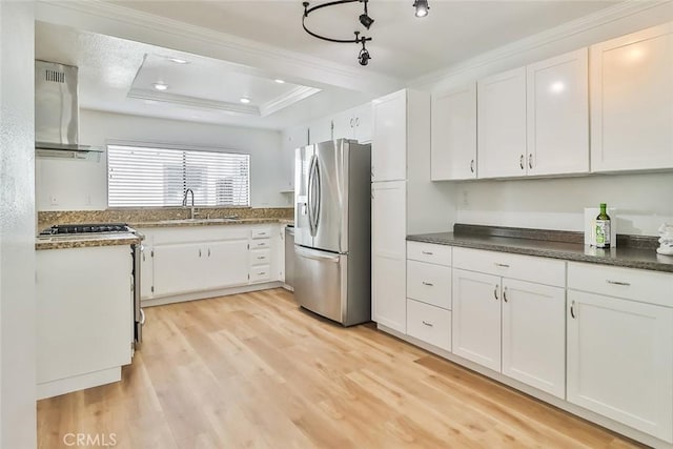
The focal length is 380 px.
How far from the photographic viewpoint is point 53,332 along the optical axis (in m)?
2.24

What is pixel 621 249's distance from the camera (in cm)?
221

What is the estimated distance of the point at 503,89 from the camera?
2715 millimetres

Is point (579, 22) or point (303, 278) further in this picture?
point (303, 278)

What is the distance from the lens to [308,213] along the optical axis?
385cm

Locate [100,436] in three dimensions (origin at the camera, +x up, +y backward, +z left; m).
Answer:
(-1.05, -1.87, 1.17)

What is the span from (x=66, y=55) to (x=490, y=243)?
330 centimetres

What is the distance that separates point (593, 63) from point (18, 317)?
9.41 ft

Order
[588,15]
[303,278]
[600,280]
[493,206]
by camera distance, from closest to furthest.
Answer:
[600,280], [588,15], [493,206], [303,278]

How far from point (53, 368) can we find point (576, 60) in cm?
366

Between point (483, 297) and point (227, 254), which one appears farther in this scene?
point (227, 254)

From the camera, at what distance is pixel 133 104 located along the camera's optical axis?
13.8 feet

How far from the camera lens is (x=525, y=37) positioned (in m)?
2.78

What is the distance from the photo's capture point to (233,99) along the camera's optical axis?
4461 mm

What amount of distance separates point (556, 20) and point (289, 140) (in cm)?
377

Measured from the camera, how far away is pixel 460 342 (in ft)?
8.70

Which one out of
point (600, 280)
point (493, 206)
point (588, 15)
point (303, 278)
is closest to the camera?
point (600, 280)

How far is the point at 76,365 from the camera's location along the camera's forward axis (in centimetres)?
232

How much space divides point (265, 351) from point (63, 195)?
3186 mm

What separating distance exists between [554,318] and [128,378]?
267 centimetres

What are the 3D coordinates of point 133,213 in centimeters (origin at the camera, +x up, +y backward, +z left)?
(13, -468, 252)

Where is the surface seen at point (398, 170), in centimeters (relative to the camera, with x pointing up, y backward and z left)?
(45, -317, -52)

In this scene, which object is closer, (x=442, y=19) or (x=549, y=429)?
(x=549, y=429)
